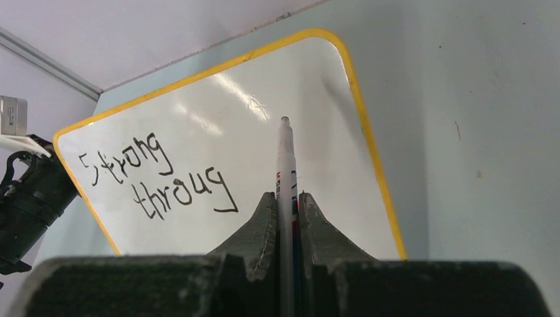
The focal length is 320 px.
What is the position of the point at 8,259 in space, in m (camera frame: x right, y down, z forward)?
(-0.291, 0.109, 0.350)

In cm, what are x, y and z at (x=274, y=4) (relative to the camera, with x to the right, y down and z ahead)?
(-1.0, -29.8, 62.6)

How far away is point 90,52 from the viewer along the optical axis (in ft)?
2.63

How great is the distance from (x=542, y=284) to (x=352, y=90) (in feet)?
0.80

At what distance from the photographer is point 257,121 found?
259 millimetres

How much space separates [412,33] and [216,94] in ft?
1.09

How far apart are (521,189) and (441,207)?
0.07 m

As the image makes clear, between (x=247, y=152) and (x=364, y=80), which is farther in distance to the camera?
(x=364, y=80)

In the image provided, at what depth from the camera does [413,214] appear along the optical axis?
1.141ft

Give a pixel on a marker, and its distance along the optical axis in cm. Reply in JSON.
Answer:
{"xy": [284, 158], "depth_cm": 15.6}

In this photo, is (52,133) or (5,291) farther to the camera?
(52,133)

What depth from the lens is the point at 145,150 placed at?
0.32m

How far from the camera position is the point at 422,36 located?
17.40 inches

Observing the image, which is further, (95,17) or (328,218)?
(95,17)

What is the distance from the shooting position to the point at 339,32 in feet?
1.74

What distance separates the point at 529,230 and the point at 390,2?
384 mm

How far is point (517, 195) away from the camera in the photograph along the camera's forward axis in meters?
0.30

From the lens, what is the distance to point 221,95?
262mm
